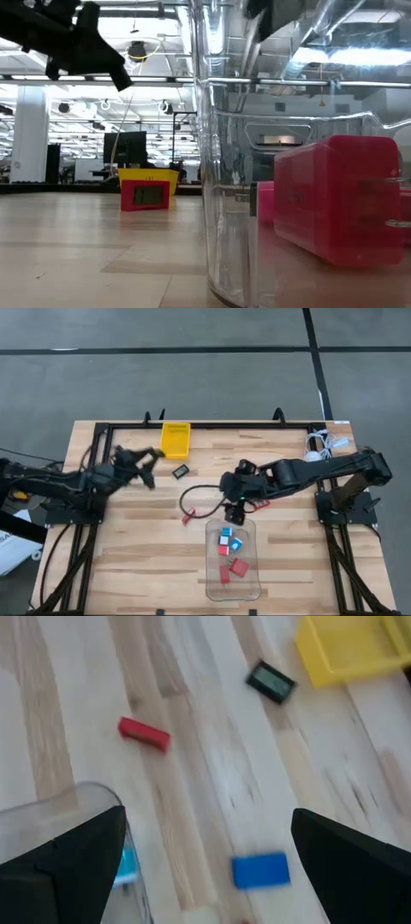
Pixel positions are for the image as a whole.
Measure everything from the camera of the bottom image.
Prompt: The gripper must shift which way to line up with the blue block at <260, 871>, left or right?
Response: To reach the blue block at <260, 871>, the hand has to go right.

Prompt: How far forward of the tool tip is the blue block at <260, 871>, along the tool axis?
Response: The approach-axis offset between the TCP and the blue block at <260, 871> is 15.7 cm.

